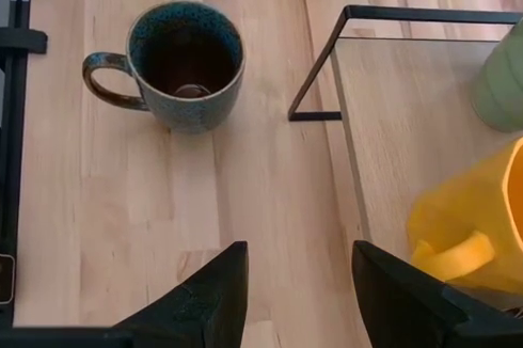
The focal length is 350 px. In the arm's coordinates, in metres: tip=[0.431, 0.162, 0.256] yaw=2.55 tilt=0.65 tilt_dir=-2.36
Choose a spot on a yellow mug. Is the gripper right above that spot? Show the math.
Yellow mug: pixel (512, 225)
Going straight down, the gripper lands at: (243, 280)
Error right in the picture ≈ 0.104 m
Error up in the picture ≈ 0.017 m
Picture right, in the arm's axes = (cos(yaw), sin(yaw)) = (cos(2.55), sin(2.55)) = (-0.830, 0.558)
Picture up, in the arm's axes = (-sin(yaw), cos(yaw)) = (-0.558, -0.830)
Move = error right × picture right + error up × picture up = 0.104 × (-0.830, 0.558) + 0.017 × (-0.558, -0.830) = (-0.096, 0.044) m
Target = tip + move = (0.431, 0.162) + (-0.096, 0.044) = (0.335, 0.206) m
Distance to move = √((-0.096)² + 0.044²) = 0.106 m
Lined up (within 0.02 m)? 0.106 ≥ 0.02, so no
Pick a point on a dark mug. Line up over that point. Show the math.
Dark mug: pixel (183, 62)
Going straight down, the gripper lands at: (243, 280)
Error right in the picture ≈ -0.072 m
Error up in the picture ≈ 0.215 m
Picture right, in the arm's axes = (cos(yaw), sin(yaw)) = (cos(2.55), sin(2.55)) = (-0.830, 0.558)
Picture up, in the arm's axes = (-sin(yaw), cos(yaw)) = (-0.558, -0.830)
Move = error right × picture right + error up × picture up = -0.072 × (-0.830, 0.558) + 0.215 × (-0.558, -0.830) = (-0.060, -0.219) m
Target = tip + move = (0.431, 0.162) + (-0.060, -0.219) = (0.371, -0.057) m
Distance to move = √((-0.060)² + (-0.219)²) = 0.227 m
Lined up before the move (within 0.02 m)? 0.227 ≥ 0.02, so no
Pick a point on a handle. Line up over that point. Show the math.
Handle: pixel (101, 59)
Going straight down, the gripper lands at: (243, 280)
Error right in the picture ≈ -0.132 m
Error up in the picture ≈ 0.174 m
Picture right, in the arm's axes = (cos(yaw), sin(yaw)) = (cos(2.55), sin(2.55)) = (-0.830, 0.558)
Picture up, in the arm's axes = (-sin(yaw), cos(yaw)) = (-0.558, -0.830)
Move = error right × picture right + error up × picture up = -0.132 × (-0.830, 0.558) + 0.174 × (-0.558, -0.830) = (0.012, -0.218) m
Target = tip + move = (0.431, 0.162) + (0.012, -0.218) = (0.443, -0.056) m
Distance to move = √(0.012² + (-0.218)²) = 0.218 m
Lined up before the move (within 0.02 m)? 0.218 ≥ 0.02, so no
